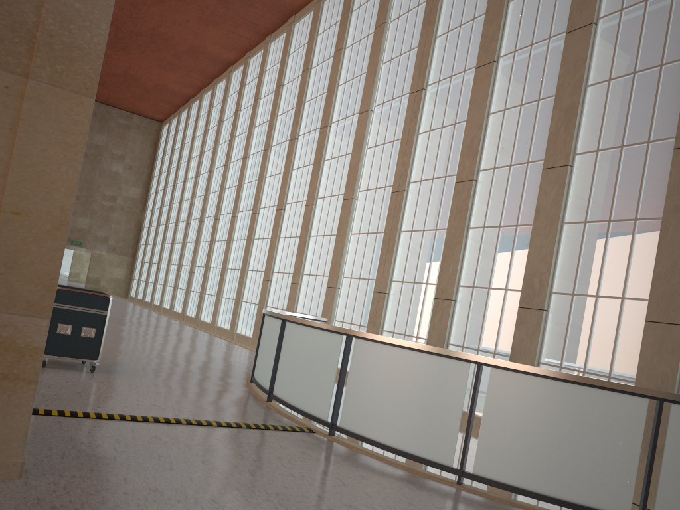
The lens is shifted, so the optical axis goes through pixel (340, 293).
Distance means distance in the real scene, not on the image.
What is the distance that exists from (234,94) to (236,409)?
108 ft

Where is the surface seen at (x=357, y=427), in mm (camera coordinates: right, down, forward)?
(272, 2070, 9091)

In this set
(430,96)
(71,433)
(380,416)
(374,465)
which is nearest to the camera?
(71,433)

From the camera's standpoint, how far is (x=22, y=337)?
17.2 feet

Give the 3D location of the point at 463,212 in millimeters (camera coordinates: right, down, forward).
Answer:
(3549, -2325, 16930)

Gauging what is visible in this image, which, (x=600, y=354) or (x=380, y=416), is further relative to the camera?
(x=600, y=354)

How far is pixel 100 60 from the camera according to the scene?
542cm

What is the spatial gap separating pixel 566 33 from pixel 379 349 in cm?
1066

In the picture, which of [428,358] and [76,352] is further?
[76,352]

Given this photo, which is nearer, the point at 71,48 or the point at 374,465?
the point at 71,48

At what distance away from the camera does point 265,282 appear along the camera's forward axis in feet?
93.3

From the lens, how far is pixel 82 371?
11.3 meters

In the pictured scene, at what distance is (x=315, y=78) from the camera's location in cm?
2800

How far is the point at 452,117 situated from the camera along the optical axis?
1838cm

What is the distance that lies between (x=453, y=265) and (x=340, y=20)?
1522 centimetres

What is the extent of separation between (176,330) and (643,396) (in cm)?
2134

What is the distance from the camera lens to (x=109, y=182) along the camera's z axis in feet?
183

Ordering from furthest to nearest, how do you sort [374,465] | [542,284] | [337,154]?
[337,154] > [542,284] > [374,465]

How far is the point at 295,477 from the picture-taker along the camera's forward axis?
689cm

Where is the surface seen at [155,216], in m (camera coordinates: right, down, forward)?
(-16.83, -6.98, 53.48)

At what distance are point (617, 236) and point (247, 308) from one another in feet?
68.1

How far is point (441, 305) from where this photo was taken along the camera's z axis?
17042 mm

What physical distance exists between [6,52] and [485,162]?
539 inches
